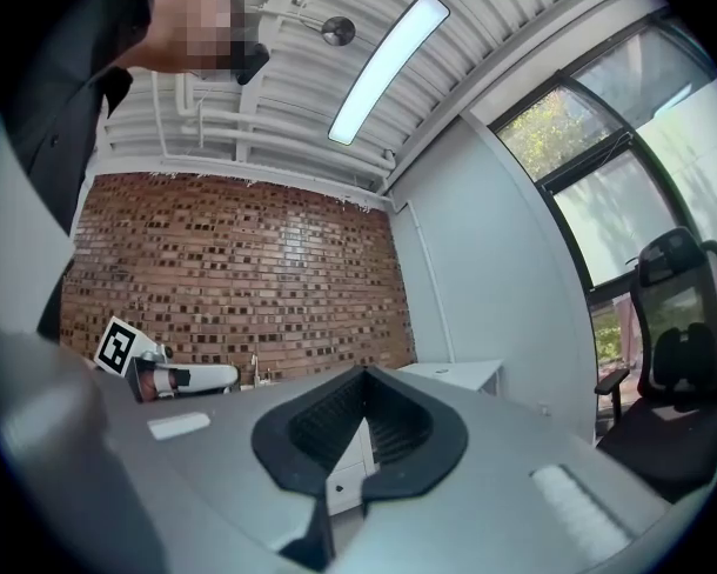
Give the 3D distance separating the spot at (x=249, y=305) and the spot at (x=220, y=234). roughly 585 mm
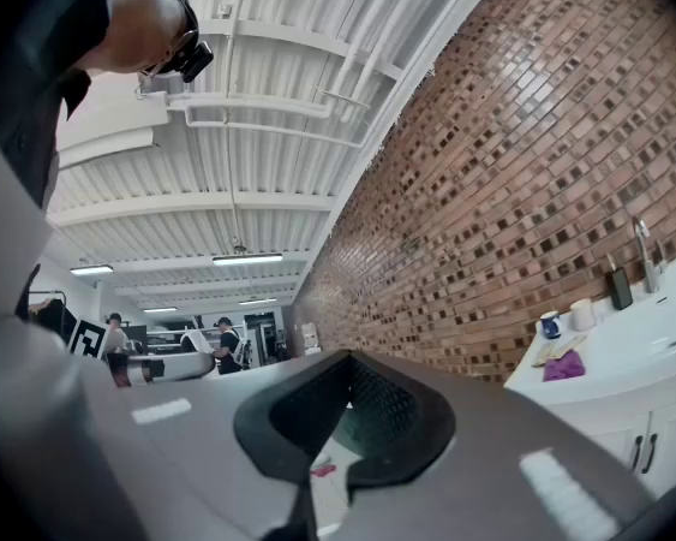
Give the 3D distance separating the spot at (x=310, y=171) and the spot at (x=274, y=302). roughly 3171 mm
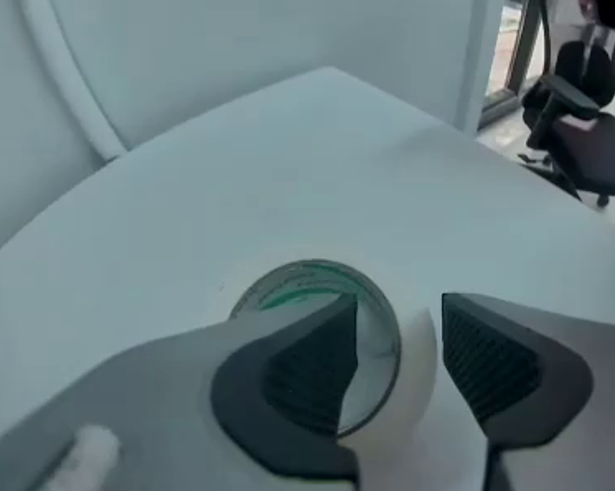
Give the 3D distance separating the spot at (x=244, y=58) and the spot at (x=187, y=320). roughly 387 mm
